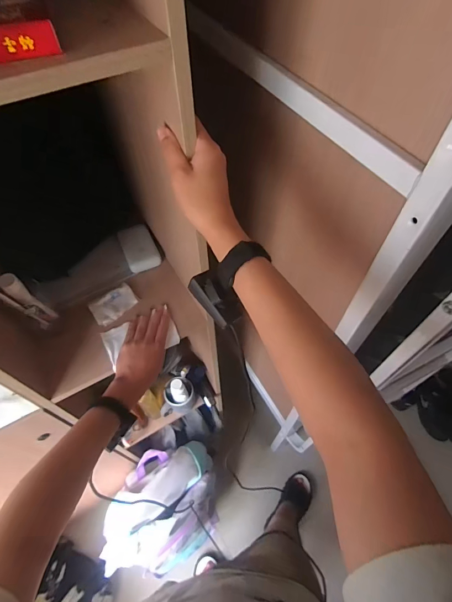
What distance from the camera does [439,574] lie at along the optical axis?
19.1 cm

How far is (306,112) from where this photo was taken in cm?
40.3

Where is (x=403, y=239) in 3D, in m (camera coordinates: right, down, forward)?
(0.188, -0.065, 0.355)

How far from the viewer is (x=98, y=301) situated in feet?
2.307

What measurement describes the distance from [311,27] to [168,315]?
507 mm

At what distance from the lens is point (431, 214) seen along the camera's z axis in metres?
0.315

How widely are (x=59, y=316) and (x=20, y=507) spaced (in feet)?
1.205

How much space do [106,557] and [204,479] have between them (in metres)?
0.353

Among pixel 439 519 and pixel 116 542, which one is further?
pixel 116 542

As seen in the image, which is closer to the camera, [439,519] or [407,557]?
[407,557]

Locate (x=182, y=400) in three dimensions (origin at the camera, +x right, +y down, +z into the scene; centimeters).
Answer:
(-12.8, 29.0, 97.3)

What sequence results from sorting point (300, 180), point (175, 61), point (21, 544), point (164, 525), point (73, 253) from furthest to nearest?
1. point (164, 525)
2. point (73, 253)
3. point (300, 180)
4. point (21, 544)
5. point (175, 61)

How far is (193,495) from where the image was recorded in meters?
1.065

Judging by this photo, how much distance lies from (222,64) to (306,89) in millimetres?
181

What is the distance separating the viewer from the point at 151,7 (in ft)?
0.920

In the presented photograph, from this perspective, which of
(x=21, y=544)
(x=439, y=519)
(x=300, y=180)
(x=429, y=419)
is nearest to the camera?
(x=439, y=519)

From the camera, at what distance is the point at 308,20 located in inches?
14.48

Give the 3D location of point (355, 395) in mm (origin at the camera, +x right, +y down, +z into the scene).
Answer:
(102, 74, 264)

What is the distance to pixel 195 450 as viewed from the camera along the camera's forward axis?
1.106 meters

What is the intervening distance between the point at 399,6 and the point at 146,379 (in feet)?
1.895

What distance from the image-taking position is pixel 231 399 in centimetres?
149.3

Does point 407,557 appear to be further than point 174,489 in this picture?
No

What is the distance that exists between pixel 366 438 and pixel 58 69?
368 mm
